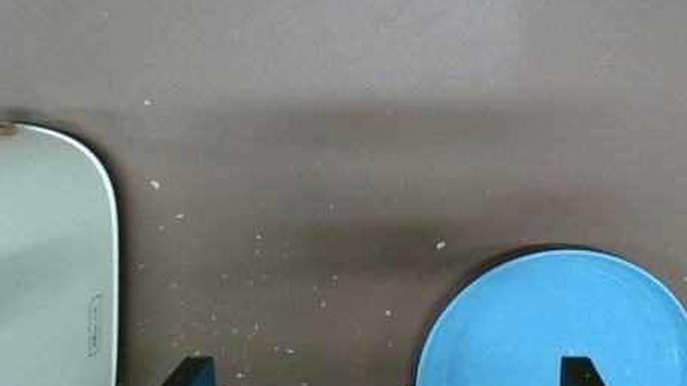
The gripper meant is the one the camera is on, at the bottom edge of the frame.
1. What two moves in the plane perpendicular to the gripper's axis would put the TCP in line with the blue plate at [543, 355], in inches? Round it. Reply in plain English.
It's 4 inches right and 4 inches down in the gripper's frame.
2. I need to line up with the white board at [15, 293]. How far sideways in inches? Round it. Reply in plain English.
Maybe 7 inches left.
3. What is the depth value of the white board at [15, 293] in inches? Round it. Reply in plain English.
Roughly 11 inches.
